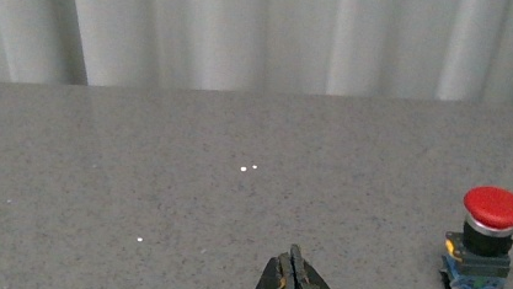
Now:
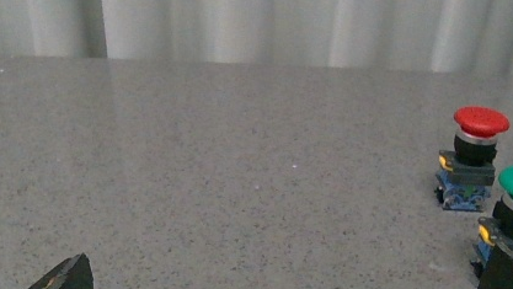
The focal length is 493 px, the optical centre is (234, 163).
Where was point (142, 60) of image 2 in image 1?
[125, 87]
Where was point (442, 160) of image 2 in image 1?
[449, 245]
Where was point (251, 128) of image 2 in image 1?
[238, 181]
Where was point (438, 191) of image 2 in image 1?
[444, 274]
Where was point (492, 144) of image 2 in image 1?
[508, 235]
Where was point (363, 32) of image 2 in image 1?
[364, 58]
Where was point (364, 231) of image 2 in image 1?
out of view
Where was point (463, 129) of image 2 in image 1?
[474, 217]
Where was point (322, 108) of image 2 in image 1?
[318, 153]
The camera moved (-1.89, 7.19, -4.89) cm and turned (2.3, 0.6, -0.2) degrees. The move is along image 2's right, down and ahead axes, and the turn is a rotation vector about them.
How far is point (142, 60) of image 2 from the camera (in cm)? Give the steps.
Same point in image 1: (125, 87)
Lens distortion: small
Without the rotation = (125, 87) rotated by (-2.3, -0.6, 0.2) degrees = (120, 107)
Disparity in y = 107 - 60 = 47 px
Pixels from centre = 107 - 163 = -56 px
Depth = (focal length * move down - pixels from centre * move ahead) / disparity = (493 * 7.19 - (-56) * (-4.89)) / 47 = (3544.67 - 273.84) / 47 = 3270.83 / 47 = 69.6 cm
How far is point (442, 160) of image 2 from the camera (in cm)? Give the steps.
Same point in image 1: (449, 245)
Lens distortion: small
Without the rotation = (449, 245) rotated by (-2.3, -0.6, 0.2) degrees = (444, 266)
Disparity in y = 266 - 160 = 106 px
Pixels from centre = 266 - 163 = 103 px
Depth = (focal length * move down - pixels from centre * move ahead) / disparity = (493 * 7.19 - 103 * (-4.89)) / 106 = (3544.67 - (-503.67)) / 106 = 4048.34 / 106 = 38.2 cm
